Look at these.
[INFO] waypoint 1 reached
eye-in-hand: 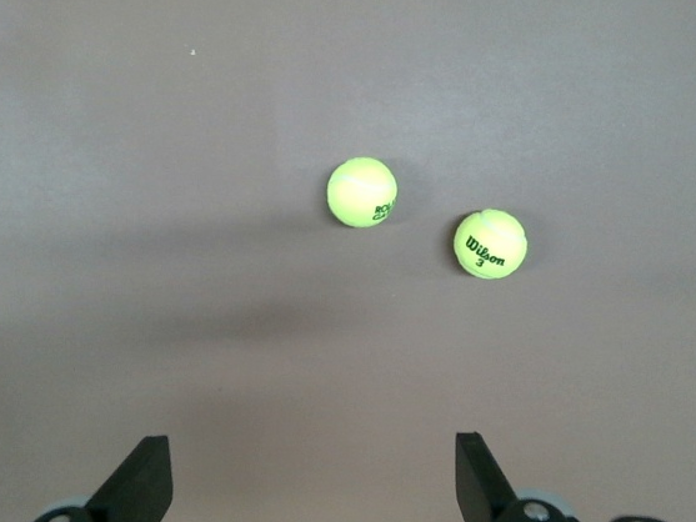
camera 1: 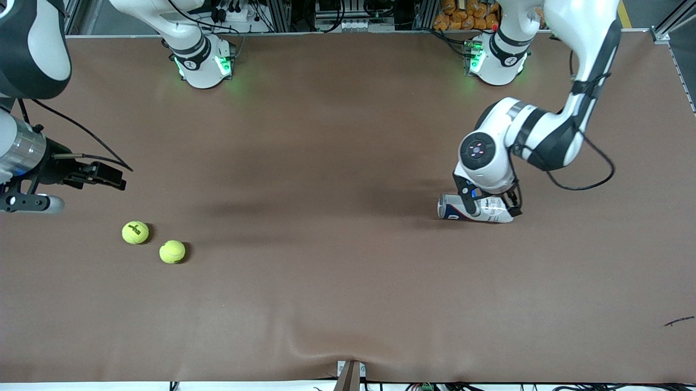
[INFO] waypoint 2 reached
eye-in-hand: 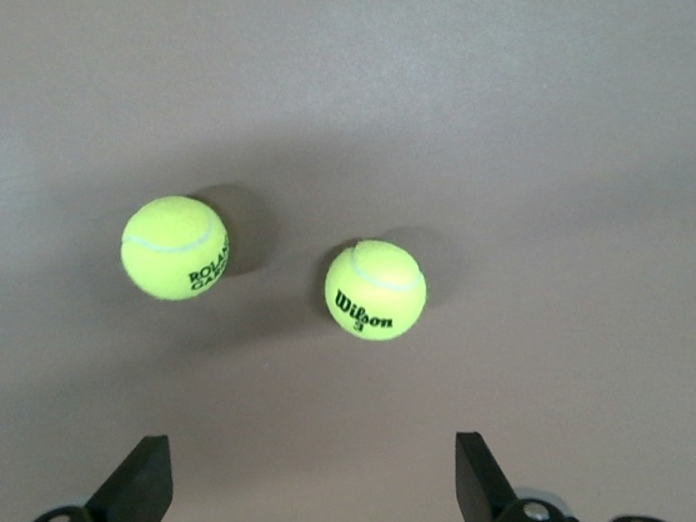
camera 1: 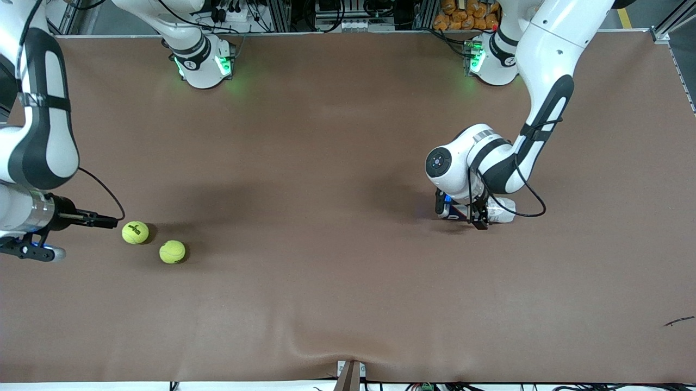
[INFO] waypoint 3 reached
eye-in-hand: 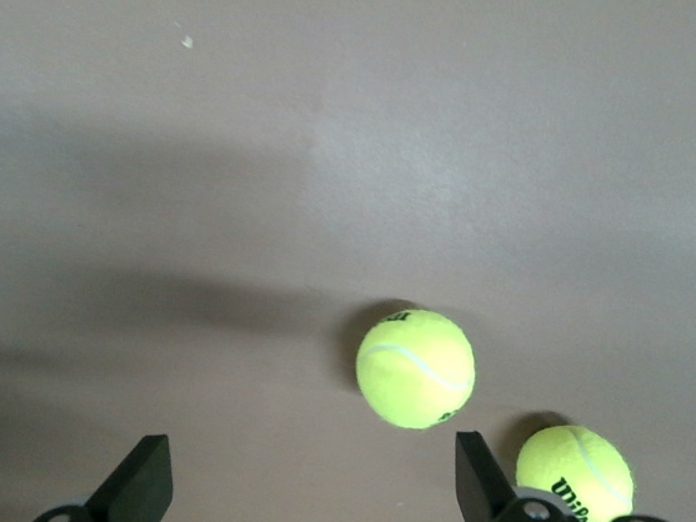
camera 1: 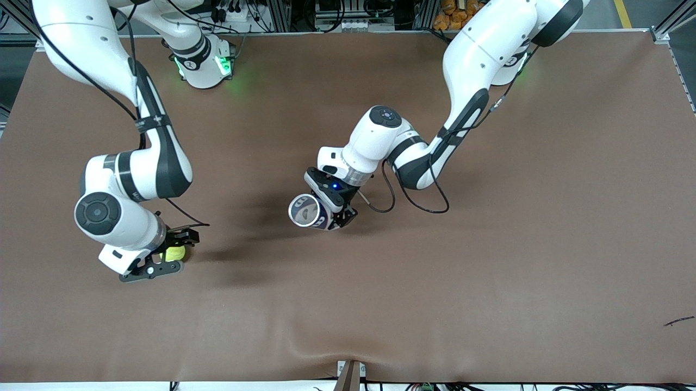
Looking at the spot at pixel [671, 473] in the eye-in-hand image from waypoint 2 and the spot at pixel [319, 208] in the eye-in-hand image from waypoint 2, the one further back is the spot at pixel [671, 473] in the eye-in-hand image from waypoint 2.
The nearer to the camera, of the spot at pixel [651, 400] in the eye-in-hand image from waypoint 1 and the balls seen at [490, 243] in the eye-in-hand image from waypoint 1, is the balls seen at [490, 243] in the eye-in-hand image from waypoint 1.
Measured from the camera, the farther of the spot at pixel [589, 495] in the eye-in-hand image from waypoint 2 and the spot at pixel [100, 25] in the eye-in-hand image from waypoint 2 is the spot at pixel [589, 495] in the eye-in-hand image from waypoint 2.
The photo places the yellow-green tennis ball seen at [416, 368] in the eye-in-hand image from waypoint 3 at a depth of 251 millimeters.
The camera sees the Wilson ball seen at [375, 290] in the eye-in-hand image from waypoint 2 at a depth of 303 millimeters.
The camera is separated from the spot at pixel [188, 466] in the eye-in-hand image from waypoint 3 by 307 millimeters.
